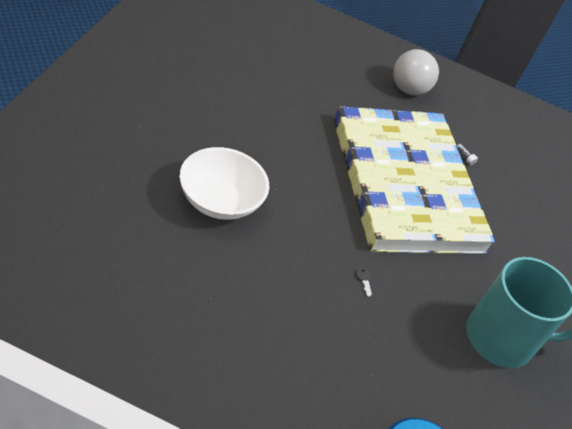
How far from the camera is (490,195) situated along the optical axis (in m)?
1.101

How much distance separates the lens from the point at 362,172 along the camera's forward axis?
1.035 m

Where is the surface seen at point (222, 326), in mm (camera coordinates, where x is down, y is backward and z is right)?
(120, -862, -69)

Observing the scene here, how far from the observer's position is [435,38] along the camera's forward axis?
8.634ft

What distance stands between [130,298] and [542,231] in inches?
22.01

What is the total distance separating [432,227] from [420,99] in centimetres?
28.1

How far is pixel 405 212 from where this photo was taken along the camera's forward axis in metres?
1.005

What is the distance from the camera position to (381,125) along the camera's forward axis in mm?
1105

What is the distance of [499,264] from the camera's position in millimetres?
1018

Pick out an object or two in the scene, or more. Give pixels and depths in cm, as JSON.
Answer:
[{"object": "ball", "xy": [416, 72], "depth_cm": 115.8}, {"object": "key", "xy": [365, 279], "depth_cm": 94.7}]

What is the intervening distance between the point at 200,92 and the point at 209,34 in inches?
5.27

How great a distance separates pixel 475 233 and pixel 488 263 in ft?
0.139

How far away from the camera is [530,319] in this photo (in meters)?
0.846

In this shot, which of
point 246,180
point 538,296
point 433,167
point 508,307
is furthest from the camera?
point 433,167

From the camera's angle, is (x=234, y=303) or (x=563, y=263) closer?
(x=234, y=303)

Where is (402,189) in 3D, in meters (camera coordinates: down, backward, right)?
(-0.032, -1.031, 0.150)

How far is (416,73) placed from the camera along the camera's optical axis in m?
1.158

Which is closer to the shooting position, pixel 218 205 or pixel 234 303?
pixel 234 303
